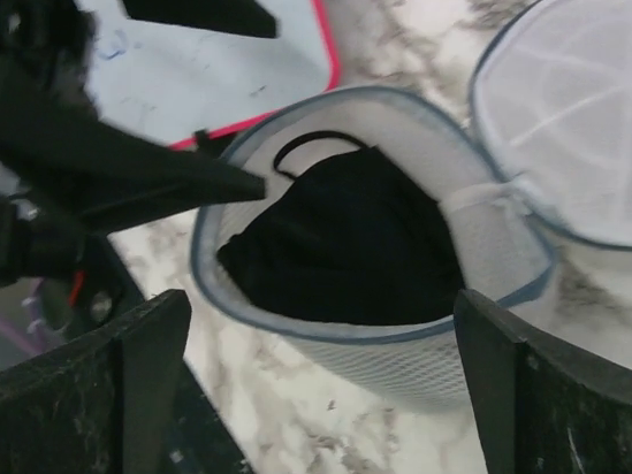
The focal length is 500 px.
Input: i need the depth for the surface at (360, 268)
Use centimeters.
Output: 26.9
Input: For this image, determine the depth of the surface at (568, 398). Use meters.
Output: 0.074
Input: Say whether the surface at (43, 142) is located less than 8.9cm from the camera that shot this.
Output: nope
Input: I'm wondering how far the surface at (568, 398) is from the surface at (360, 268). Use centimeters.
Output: 19.5
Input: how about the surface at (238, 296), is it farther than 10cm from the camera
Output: yep
